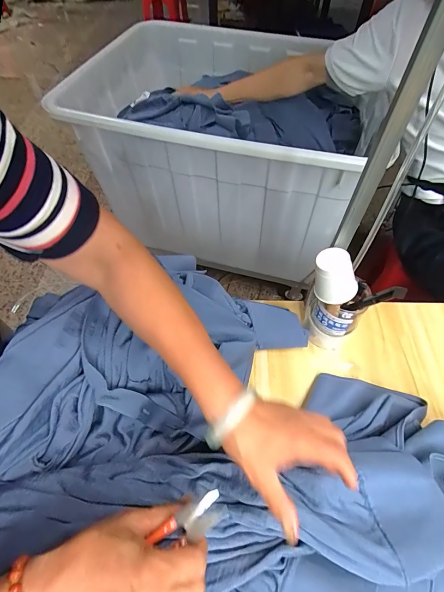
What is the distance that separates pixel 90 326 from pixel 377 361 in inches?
17.92

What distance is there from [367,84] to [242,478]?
865 millimetres

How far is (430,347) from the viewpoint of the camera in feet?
1.852

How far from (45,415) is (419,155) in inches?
37.04

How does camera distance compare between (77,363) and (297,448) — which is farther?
(77,363)

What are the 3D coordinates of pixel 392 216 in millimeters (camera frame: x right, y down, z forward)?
(497, -231, 920)

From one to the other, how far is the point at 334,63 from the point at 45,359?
2.904 feet

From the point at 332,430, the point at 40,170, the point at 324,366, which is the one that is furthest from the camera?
the point at 324,366

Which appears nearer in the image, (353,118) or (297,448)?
(297,448)

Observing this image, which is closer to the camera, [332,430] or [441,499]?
[332,430]

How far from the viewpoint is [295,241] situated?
109.9cm

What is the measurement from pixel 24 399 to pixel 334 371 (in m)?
0.432

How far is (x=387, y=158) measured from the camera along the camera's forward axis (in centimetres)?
38.1

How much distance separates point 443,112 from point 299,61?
1.253 feet

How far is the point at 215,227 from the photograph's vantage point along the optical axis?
110.9 cm

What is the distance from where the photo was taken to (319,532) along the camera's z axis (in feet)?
1.064

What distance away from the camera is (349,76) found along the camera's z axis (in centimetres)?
76.0

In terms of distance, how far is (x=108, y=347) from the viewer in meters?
0.416

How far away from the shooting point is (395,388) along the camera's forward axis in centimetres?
50.7

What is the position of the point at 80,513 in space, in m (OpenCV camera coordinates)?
(-0.144, 0.221, 0.328)

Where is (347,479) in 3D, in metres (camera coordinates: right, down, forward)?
(0.118, 0.173, 0.299)

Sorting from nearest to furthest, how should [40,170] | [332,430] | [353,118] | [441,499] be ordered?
[40,170], [332,430], [441,499], [353,118]

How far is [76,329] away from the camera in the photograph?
0.432 metres
